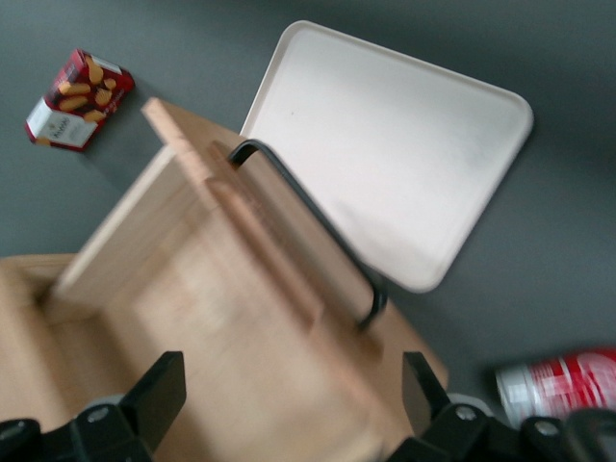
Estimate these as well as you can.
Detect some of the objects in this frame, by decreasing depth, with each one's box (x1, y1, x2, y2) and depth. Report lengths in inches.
- red snack box: [25, 49, 135, 152], 25.7 in
- white rectangular tray: [242, 21, 532, 292], 19.6 in
- red soda can: [497, 348, 616, 427], 15.4 in
- wooden drawer box: [0, 99, 446, 462], 14.1 in

